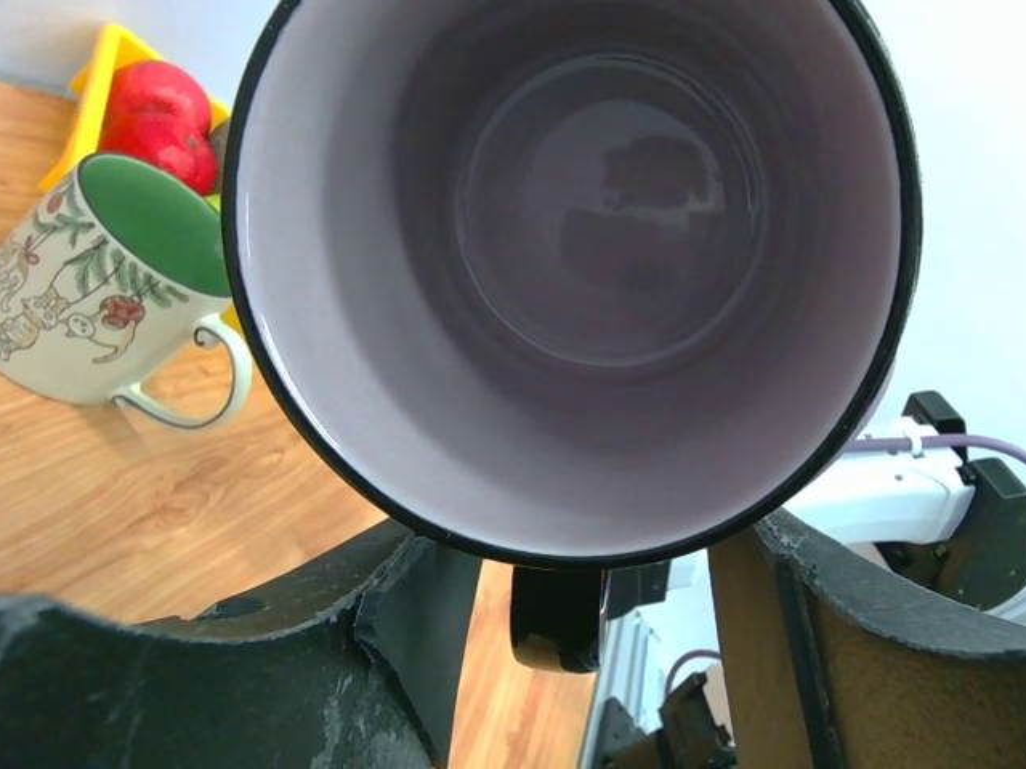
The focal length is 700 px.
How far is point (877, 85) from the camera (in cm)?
6.8
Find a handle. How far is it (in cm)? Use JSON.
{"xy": [210, 329], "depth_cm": 39.4}
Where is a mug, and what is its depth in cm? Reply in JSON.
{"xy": [574, 196], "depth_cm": 13.0}
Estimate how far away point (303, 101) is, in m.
0.085
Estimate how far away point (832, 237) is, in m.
0.092
